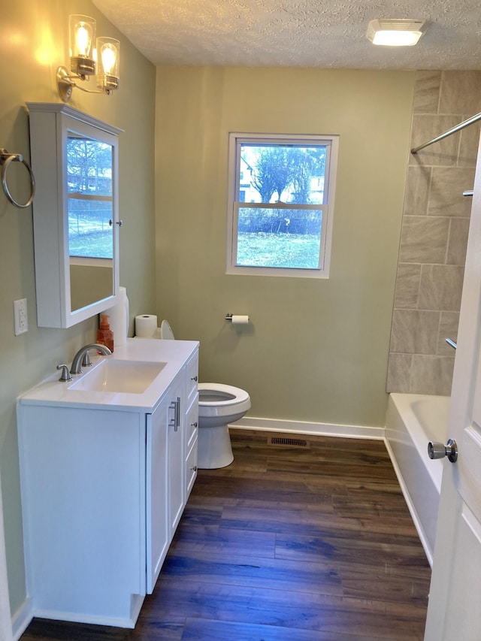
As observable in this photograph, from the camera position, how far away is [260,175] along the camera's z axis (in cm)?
339

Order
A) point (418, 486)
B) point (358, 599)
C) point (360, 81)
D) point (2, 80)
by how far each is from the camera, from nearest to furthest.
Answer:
point (2, 80) → point (358, 599) → point (418, 486) → point (360, 81)

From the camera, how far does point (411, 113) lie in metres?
3.15

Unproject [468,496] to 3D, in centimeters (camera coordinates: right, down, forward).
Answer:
(57, 44, 124)

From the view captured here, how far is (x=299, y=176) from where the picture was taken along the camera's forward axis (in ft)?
11.0

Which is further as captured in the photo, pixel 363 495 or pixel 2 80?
pixel 363 495

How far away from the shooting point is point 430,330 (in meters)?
3.37

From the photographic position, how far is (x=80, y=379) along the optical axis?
2.02 meters

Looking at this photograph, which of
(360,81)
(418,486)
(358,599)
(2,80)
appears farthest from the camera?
(360,81)

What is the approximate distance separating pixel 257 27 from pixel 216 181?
1039 millimetres

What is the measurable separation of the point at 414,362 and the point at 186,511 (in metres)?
1.85

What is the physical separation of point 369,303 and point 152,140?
5.99 ft

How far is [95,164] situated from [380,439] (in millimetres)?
2660

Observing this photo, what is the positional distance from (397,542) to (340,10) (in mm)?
2524

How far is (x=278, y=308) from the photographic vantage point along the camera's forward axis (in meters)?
3.47

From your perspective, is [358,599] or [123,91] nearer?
[358,599]

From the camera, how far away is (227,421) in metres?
2.98

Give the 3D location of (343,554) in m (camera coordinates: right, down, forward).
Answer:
(0.49, 1.10, 2.34)

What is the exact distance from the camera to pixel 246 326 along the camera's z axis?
3.53 metres

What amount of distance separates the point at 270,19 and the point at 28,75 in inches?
49.4

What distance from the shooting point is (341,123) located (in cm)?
321

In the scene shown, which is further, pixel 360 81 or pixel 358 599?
pixel 360 81

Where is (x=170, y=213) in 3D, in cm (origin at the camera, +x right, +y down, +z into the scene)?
(-49, -74, 341)
